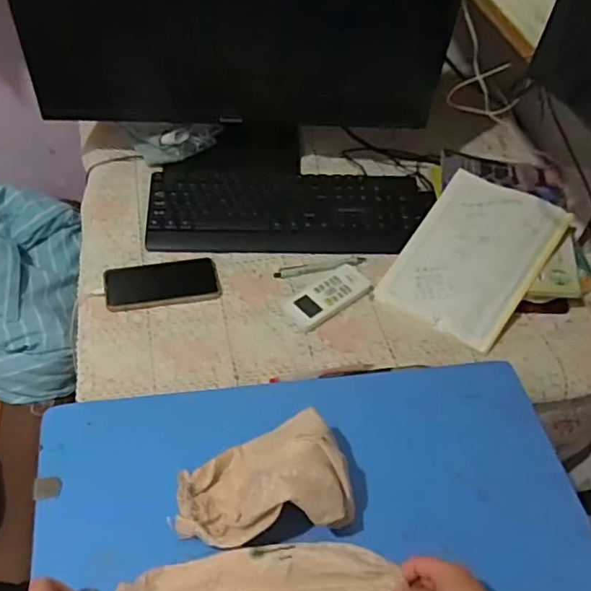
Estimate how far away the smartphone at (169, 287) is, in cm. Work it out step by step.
Opposite edges: (104, 292), (218, 278)
True size across the view ≈ 16.8 cm
Size in pixels = √((218 - 104)² + (292 - 278)²) = 115 px
Focal length ≈ 570 px
Distance from the camera = focal length · true size / size in pixels = 570 · 16.8 / 115 = 83.3 cm
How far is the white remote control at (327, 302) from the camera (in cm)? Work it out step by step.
Opposite edges: (291, 320), (362, 274)
True size across the view ≈ 12.2 cm
Size in pixels = √((362 - 291)² + (320 - 274)²) = 85 px
Distance from the camera = focal length · true size / size in pixels = 570 · 12.2 / 85 = 81.8 cm
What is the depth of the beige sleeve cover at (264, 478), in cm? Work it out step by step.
Opposite edges: (176, 497), (348, 466)
True size across the view ≈ 18.1 cm
Size in pixels = √((348 - 176)² + (497 - 466)²) = 175 px
Distance from the camera = focal length · true size / size in pixels = 570 · 18.1 / 175 = 59.0 cm
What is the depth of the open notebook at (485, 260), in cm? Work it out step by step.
Opposite edges: (517, 190), (430, 325)
True size across the view ≈ 23.3 cm
Size in pixels = √((517 - 430)² + (325 - 190)²) = 161 px
Distance from the camera = focal length · true size / size in pixels = 570 · 23.3 / 161 = 82.5 cm
